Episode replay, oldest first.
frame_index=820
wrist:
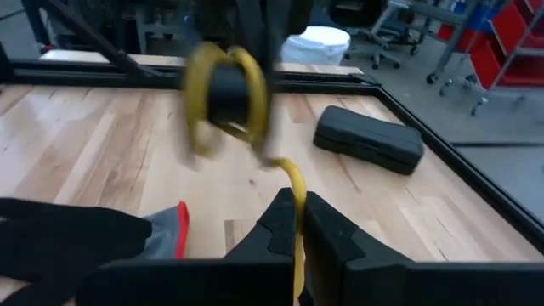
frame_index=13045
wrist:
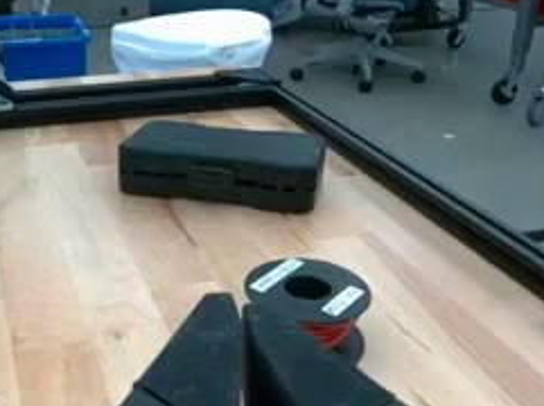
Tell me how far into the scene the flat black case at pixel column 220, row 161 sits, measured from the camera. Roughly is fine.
56 centimetres

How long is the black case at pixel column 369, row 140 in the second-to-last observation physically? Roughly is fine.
15 centimetres

